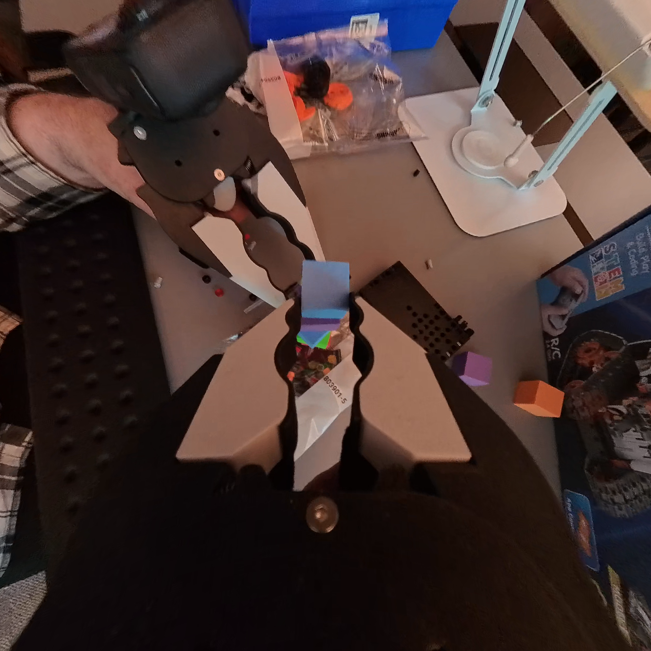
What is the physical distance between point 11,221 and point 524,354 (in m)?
0.502

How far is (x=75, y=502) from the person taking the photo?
0.650 feet

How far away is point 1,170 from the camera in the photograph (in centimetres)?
19.5

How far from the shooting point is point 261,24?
324 mm

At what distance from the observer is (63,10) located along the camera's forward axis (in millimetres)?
355

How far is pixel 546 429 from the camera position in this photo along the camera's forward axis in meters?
0.273

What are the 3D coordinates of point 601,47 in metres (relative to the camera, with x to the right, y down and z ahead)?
(0.196, -0.197, 0.194)

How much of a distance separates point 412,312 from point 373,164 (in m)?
0.206

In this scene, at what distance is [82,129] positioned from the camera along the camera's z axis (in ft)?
0.573

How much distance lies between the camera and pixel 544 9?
56.46 inches

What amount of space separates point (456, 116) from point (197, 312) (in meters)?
0.428

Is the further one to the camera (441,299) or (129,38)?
(441,299)

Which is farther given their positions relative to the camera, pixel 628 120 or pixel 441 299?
pixel 628 120

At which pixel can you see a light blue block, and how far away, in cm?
(324, 287), 14.2 cm

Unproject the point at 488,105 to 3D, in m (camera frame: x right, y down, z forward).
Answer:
(0.232, -0.312, 0.388)

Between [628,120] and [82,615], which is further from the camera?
[628,120]

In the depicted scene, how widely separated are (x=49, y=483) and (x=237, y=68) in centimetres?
28.8

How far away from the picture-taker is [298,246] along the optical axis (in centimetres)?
22.7
